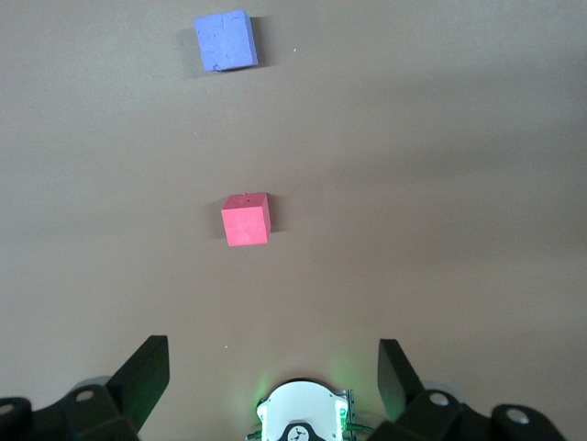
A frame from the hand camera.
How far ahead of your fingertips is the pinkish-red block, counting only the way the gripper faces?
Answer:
351 millimeters
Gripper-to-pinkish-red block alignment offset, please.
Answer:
Left: 63 millimeters / up: 50 millimeters
